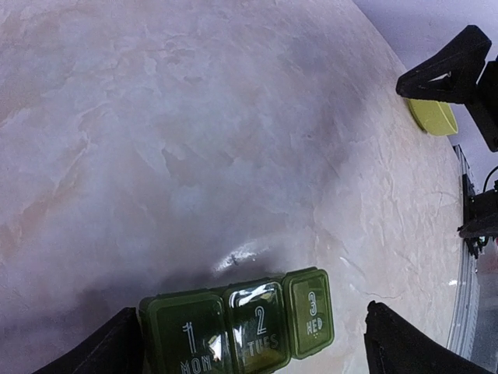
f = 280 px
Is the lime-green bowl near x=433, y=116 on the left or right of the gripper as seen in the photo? right
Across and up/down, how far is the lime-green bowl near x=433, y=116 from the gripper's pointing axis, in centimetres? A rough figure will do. 27 cm right, then 3 cm up
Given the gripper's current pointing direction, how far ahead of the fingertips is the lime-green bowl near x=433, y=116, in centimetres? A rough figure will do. ~28 cm
